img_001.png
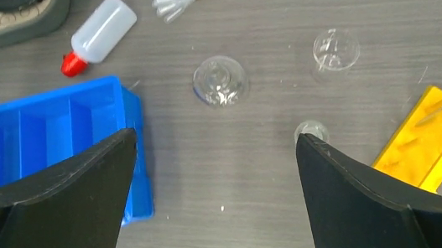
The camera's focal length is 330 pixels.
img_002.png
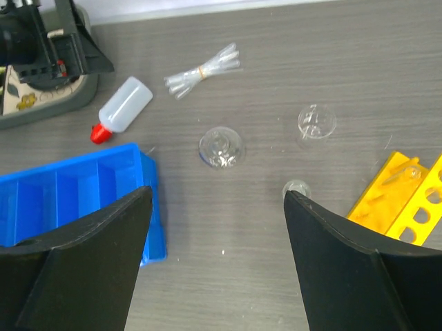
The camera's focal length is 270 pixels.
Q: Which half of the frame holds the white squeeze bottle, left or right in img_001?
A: left
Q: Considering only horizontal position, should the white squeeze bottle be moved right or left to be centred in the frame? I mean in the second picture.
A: right
